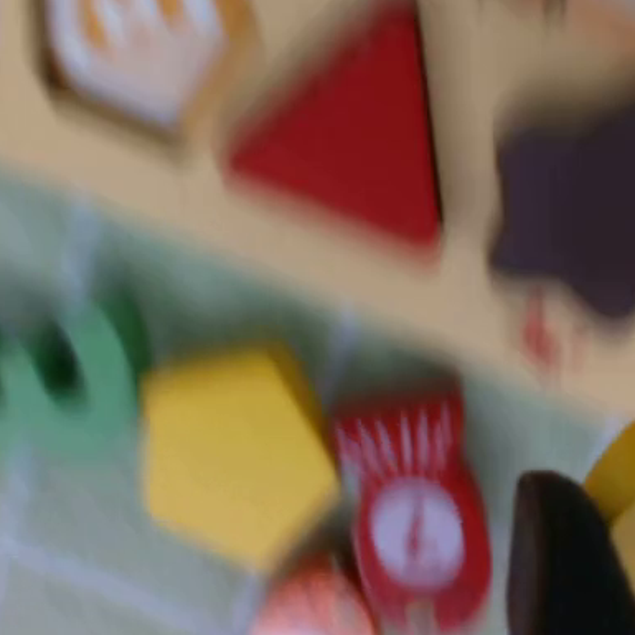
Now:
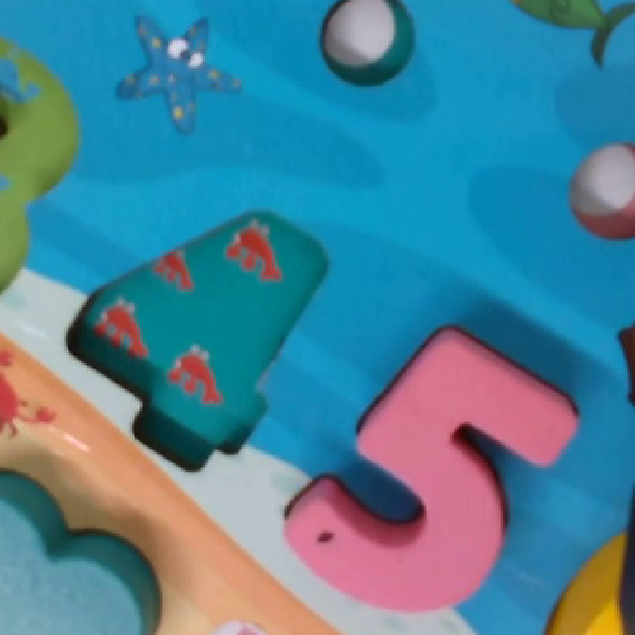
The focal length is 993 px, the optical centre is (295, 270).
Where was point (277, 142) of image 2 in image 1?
out of view
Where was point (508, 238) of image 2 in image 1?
out of view
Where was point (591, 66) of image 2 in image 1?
out of view
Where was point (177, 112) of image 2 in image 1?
out of view
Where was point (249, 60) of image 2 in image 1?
out of view
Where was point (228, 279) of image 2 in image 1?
out of view
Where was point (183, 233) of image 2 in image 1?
out of view
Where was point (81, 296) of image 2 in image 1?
out of view
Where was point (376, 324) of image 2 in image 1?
out of view
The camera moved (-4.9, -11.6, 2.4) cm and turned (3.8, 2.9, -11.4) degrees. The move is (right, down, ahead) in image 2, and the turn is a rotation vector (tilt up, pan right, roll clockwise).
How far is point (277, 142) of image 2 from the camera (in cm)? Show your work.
Same point in image 1: out of view, so can't triangulate
Depth by eye ≈ 13.5 cm
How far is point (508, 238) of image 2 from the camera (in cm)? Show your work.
Same point in image 1: out of view, so can't triangulate
Depth by eye ≈ 13.3 cm
